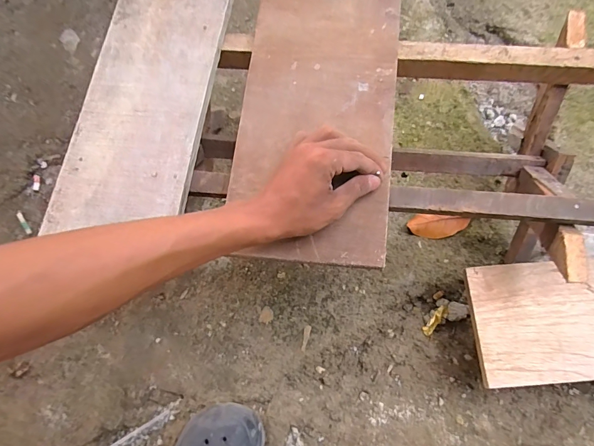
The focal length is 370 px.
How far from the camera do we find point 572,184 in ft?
1.902

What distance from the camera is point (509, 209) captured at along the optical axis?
1.235 ft

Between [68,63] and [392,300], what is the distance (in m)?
0.766

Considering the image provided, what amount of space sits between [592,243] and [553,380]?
0.675 feet

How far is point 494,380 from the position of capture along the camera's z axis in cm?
40.9

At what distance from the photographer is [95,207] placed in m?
0.426

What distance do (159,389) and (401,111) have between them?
0.593m

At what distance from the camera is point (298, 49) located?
456mm

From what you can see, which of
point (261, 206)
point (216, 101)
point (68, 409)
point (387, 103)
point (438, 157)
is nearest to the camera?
point (261, 206)

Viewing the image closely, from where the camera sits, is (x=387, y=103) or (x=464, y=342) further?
(x=464, y=342)

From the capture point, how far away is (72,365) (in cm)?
57.1

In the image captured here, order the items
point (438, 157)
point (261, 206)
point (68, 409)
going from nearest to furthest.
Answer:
point (261, 206)
point (438, 157)
point (68, 409)

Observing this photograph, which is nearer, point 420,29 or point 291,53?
point 291,53

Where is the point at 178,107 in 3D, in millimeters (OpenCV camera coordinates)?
(-136, -133, 455)

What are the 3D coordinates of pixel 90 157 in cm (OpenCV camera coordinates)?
(-23.2, -7.3, 44.6)

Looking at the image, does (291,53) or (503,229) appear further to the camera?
(503,229)

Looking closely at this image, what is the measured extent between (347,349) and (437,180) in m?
0.312

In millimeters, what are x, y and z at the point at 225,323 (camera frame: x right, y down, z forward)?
(-107, 156, 563)

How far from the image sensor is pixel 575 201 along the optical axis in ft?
1.203

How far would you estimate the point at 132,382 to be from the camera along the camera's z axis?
548 mm

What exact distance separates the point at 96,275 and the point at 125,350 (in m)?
0.365

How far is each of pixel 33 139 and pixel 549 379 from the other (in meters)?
0.910

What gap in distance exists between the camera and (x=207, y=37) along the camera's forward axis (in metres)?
0.484
